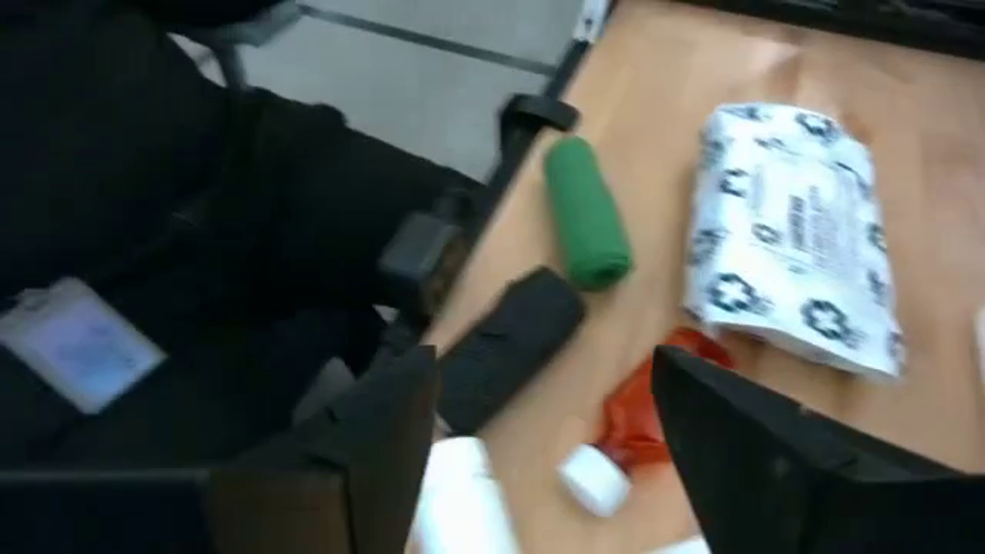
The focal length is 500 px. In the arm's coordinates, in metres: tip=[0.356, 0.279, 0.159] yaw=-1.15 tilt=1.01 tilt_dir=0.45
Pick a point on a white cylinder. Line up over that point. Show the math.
White cylinder: at (464, 496)
Spot straight below the gripper: (532, 521)
Gap right in the picture ≈ -0.030 m
Gap up in the picture ≈ 0.002 m
Picture right, in the arm's axes = (cos(yaw), sin(yaw)) = (cos(-1.15), sin(-1.15)) = (0.408, -0.913)
Picture up, in the arm's axes = (-sin(yaw), cos(yaw)) = (0.913, 0.408)
Move = gap right · picture right + gap up · picture up = -0.030 · (0.408, -0.913) + 0.002 · (0.913, 0.408) = (-0.010, 0.028) m
Target = tip + move = (0.356, 0.279) + (-0.010, 0.028) = (0.346, 0.307) m
Distance to move = √((-0.010)² + 0.028²) = 0.030 m
Lined up to begin with (within 0.02 m)? 0.030 ≥ 0.02, so no
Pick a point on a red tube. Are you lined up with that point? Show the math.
Red tube: at (634, 419)
Spot straight below the gripper: (532, 521)
Gap right in the picture ≈ 0.051 m
Gap up in the picture ≈ 0.040 m
Picture right, in the arm's axes = (cos(yaw), sin(yaw)) = (cos(-1.15), sin(-1.15)) = (0.408, -0.913)
Picture up, in the arm's axes = (-sin(yaw), cos(yaw)) = (0.913, 0.408)
Move = gap right · picture right + gap up · picture up = 0.051 · (0.408, -0.913) + 0.040 · (0.913, 0.408) = (0.057, -0.030) m
Target = tip + move = (0.356, 0.279) + (0.057, -0.030) = (0.413, 0.249) m
Distance to move = √(0.057² + (-0.030)²) = 0.064 m
Lined up (within 0.02 m)? 0.064 ≥ 0.02, so no
